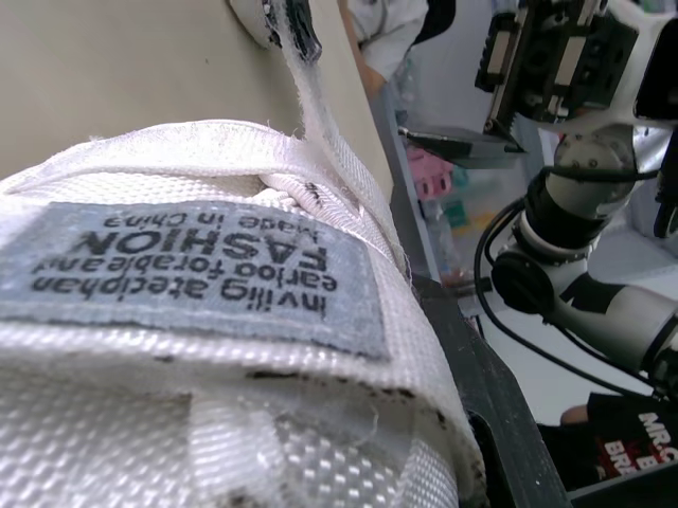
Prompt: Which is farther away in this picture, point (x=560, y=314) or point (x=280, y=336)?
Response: point (x=560, y=314)

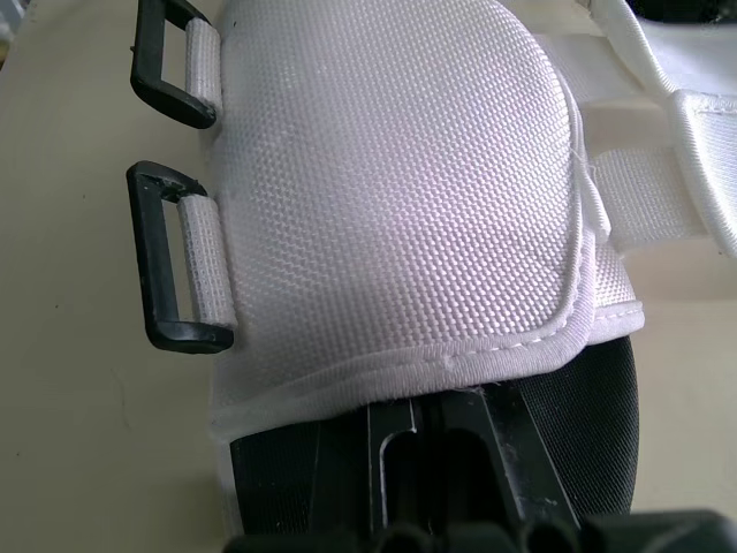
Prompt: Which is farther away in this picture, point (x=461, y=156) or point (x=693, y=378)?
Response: point (x=693, y=378)

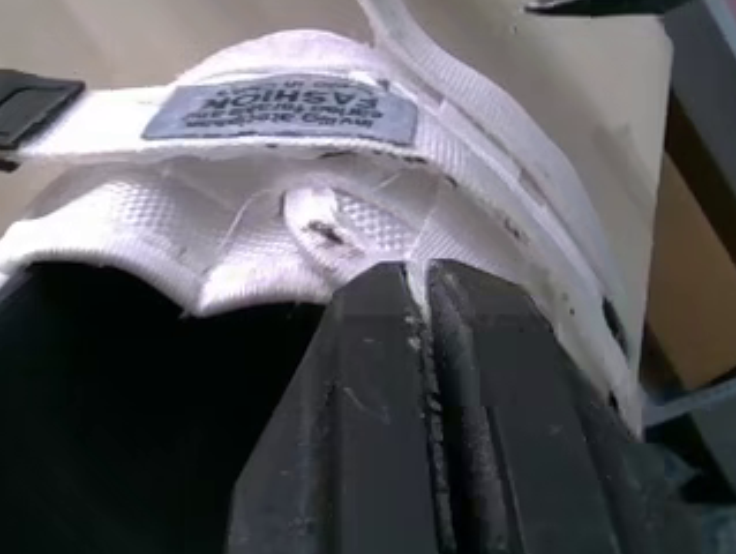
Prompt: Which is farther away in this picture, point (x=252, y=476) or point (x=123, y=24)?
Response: point (x=123, y=24)

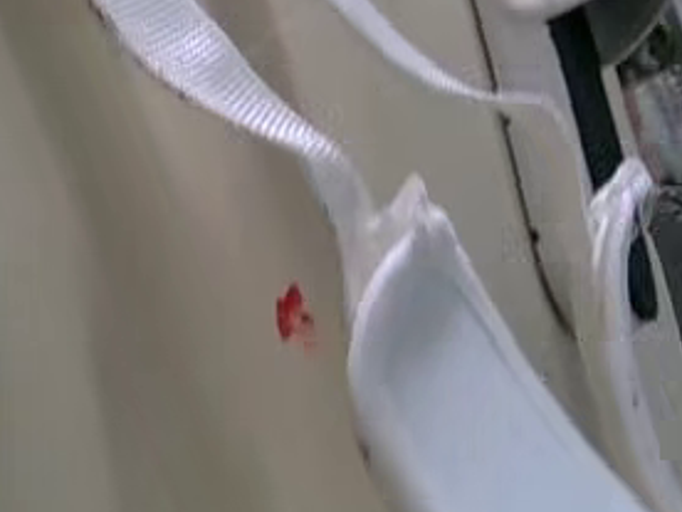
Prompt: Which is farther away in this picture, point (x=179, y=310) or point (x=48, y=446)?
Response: point (x=179, y=310)

